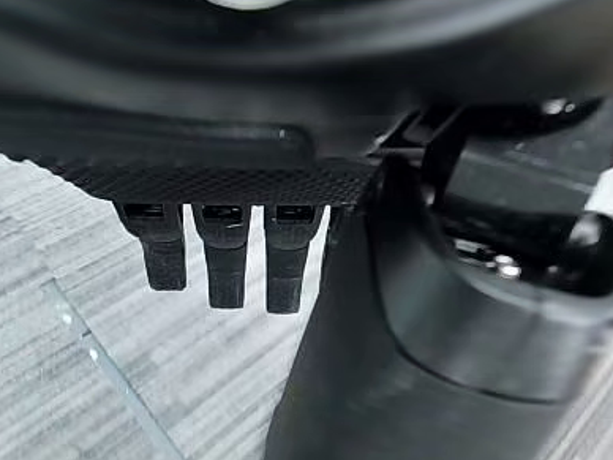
How far into the scene is point (381, 277), counting from the camera? Reply in plain English.
Looks like 62mm.

Tell me the distance from the viewpoint to point (250, 199). Reply in plain English.
Point (250, 199) sits about 94mm away.

Tell me the distance from the camera to point (172, 241). Reply in plain English.
Looks like 147mm.

